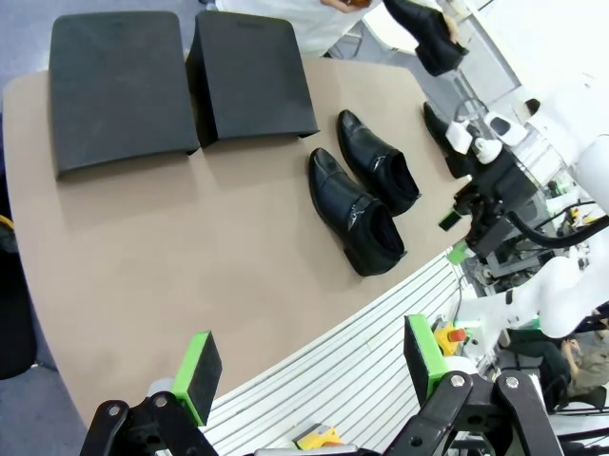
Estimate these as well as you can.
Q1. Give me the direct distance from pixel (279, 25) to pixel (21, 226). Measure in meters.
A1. 0.579 m.

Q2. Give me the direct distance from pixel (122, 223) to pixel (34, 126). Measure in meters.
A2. 0.222 m.

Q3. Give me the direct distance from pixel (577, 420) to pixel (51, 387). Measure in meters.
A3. 3.577 m.

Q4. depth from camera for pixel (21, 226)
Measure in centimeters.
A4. 35.8 cm.

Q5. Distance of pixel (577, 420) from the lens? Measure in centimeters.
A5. 197.3 cm.

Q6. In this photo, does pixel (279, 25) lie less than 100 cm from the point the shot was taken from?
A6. Yes.

